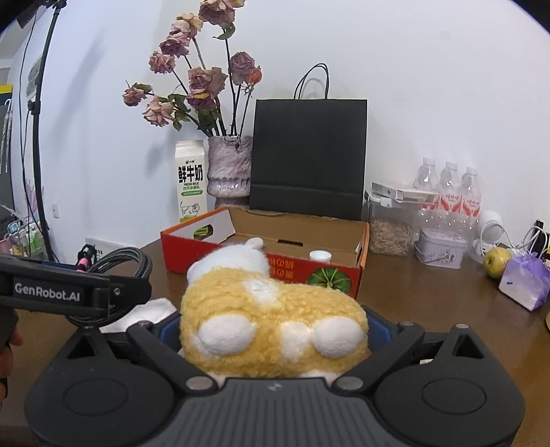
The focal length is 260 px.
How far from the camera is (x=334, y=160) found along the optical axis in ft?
1.621

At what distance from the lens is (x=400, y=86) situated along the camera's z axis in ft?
1.576

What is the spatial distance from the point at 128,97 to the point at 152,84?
0.821 feet

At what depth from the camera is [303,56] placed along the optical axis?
52.4 centimetres

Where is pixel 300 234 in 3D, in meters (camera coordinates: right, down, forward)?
(0.051, -0.030, 0.554)

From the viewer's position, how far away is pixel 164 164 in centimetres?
75.5

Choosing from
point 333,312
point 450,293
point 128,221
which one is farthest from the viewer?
point 128,221

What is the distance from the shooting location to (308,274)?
0.325 m

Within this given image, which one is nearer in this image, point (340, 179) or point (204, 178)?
point (340, 179)

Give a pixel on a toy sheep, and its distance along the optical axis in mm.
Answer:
(271, 323), 82 mm

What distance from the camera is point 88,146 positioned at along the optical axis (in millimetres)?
840

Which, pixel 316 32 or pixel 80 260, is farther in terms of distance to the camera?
pixel 316 32

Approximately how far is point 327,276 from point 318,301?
232mm

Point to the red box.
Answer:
[282, 268]

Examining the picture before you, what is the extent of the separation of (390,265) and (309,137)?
1.019 feet

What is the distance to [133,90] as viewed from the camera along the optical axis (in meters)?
0.485

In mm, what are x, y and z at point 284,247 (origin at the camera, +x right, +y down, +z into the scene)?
(16, -2, 549)

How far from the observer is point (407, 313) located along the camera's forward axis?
0.325 m

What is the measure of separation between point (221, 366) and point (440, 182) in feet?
2.144
